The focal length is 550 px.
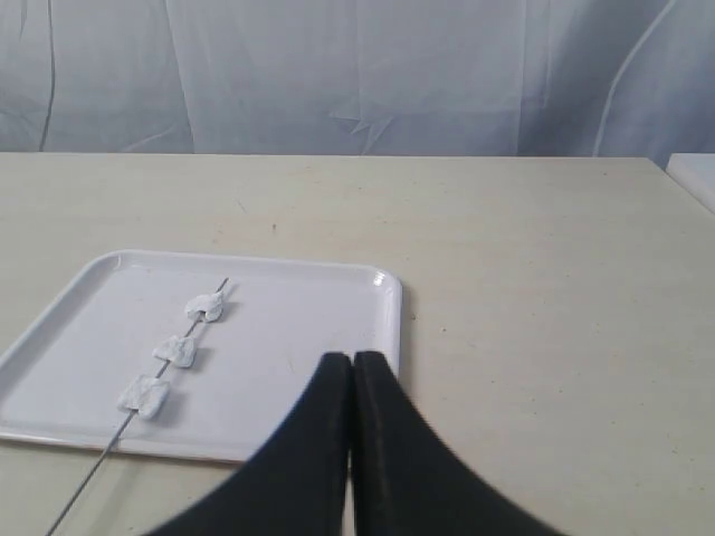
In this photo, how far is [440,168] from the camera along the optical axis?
2.219 ft

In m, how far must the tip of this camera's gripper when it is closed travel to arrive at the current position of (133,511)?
0.23

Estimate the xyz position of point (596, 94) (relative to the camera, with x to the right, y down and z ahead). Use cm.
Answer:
(32.8, -20.7, 76.0)

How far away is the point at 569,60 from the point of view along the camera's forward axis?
29.05 inches

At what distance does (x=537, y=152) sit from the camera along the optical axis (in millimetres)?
801

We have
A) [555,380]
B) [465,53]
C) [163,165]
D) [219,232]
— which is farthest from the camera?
[465,53]

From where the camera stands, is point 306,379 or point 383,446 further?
point 306,379

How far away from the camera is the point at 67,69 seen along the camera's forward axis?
0.77 m

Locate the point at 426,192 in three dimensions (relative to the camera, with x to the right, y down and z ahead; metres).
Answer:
(0.079, -0.059, 0.615)

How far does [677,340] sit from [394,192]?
310 mm

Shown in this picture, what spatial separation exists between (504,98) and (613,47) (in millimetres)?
149

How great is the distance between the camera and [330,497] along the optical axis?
0.07 m

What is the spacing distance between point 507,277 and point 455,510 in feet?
1.40

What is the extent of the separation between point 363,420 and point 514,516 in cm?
3.1

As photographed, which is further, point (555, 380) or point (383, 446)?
point (555, 380)

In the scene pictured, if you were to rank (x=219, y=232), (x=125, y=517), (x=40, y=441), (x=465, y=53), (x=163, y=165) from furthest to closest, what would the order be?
(x=465, y=53) > (x=163, y=165) > (x=219, y=232) > (x=40, y=441) > (x=125, y=517)

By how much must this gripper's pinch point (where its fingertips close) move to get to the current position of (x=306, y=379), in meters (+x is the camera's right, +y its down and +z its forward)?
(-0.032, 0.057, 0.246)

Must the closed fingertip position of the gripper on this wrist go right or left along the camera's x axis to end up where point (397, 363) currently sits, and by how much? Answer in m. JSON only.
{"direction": "right", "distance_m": 0.028}

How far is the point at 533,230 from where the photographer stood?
544mm

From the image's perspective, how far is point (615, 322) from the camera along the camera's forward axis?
1.396 ft

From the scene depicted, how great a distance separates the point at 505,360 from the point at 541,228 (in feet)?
0.67

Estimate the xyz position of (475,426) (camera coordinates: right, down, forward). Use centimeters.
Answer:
(7.3, 11.0, 33.8)

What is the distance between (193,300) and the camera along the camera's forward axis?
16.99 inches

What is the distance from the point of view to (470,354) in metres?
0.39

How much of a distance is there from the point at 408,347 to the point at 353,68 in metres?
0.47

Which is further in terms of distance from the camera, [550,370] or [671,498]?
[550,370]

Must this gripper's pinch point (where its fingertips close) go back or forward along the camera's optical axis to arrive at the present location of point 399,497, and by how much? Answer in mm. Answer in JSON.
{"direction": "back", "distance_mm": 54}
